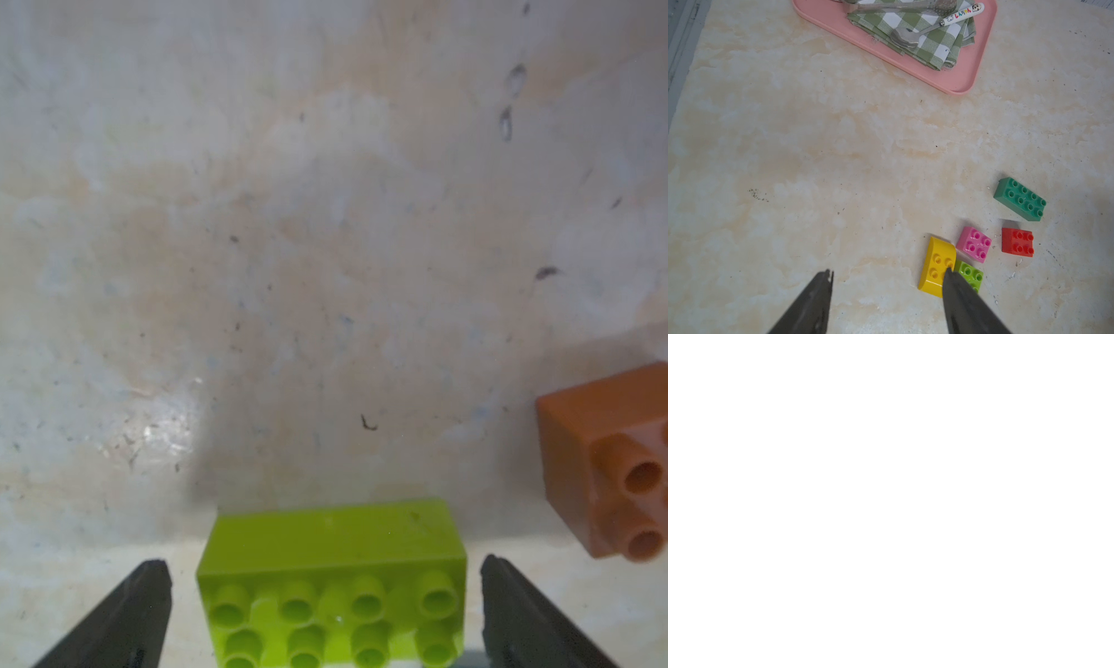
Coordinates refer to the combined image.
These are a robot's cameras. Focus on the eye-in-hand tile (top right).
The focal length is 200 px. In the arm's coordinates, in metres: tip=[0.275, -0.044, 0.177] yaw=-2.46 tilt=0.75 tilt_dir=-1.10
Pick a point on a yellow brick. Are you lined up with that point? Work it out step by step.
Yellow brick: pixel (937, 264)
Spot straight below the gripper: (857, 243)
Gap right in the image ≈ 0.094 m
Gap up in the image ≈ -0.024 m
Image right, in the arm's axes = (cos(yaw), sin(yaw)) = (cos(-2.46), sin(-2.46)) = (-0.777, -0.630)
Image up, in the arm's axes = (-sin(yaw), cos(yaw)) = (0.630, -0.777)
Move = gap right × image right + gap up × image up = 0.094 × (-0.777, -0.630) + (-0.024) × (0.630, -0.777) = (-0.088, -0.041) m
Goal = tip + move = (0.275, -0.044) + (-0.088, -0.041) = (0.187, -0.085) m
Length of the move = √((-0.088)² + (-0.041)²) = 0.097 m
Lined up (within 0.02 m)? 0.097 ≥ 0.02, so no
